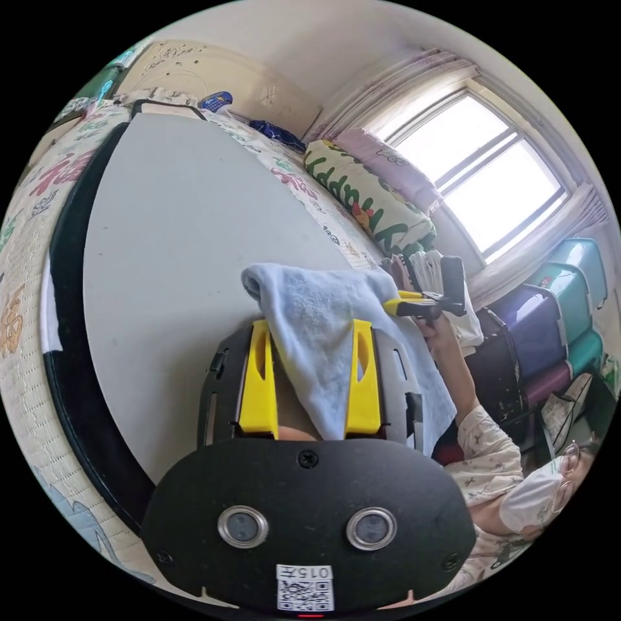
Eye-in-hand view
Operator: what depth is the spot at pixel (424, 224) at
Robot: 803 millimetres
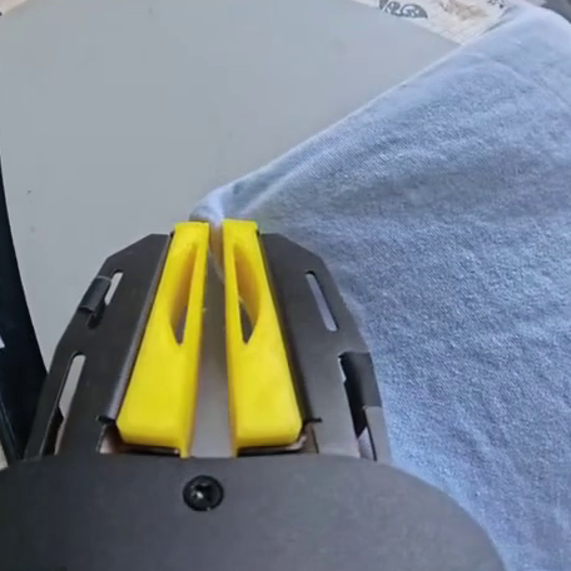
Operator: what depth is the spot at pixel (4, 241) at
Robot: 235 millimetres
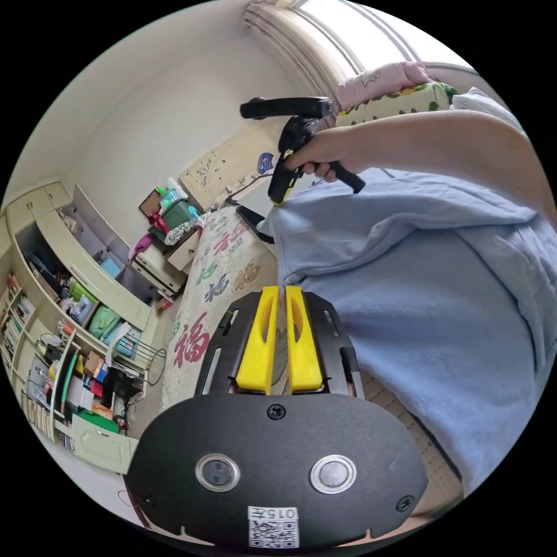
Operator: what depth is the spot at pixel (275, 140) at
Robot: 1661 millimetres
